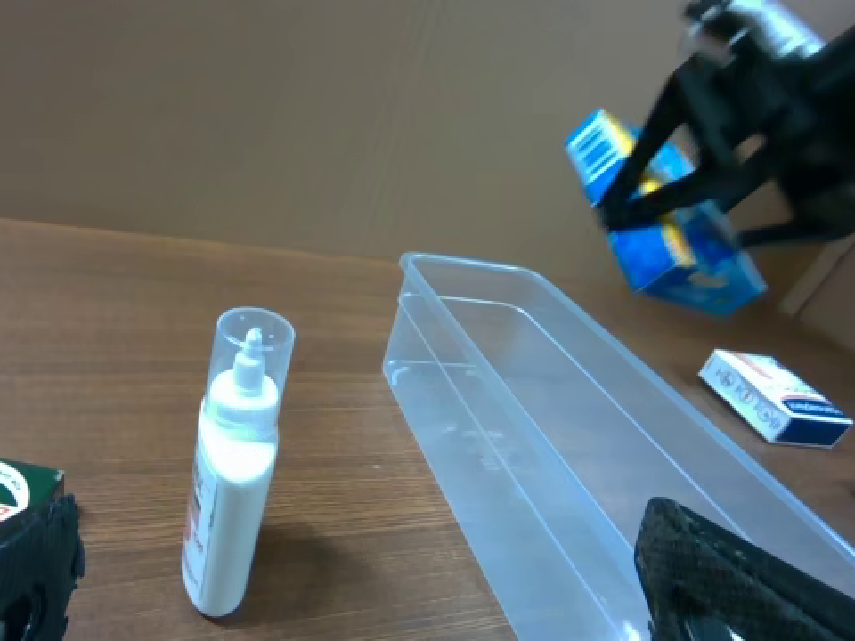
Would the left arm have the shorter reach to the container near column 558, row 381, if arms stood at the photo's left and right edges?
A: no B: yes
-> A
If the goal is to get the bottle near column 237, row 438 nearer the photo's vertical midline, should I tap its right or left side?
A: left B: right
-> A
Which word, left or right, makes 'the bottle near column 237, row 438 is not to the ___ of the gripper' false from the camera's view?
A: right B: left
-> B
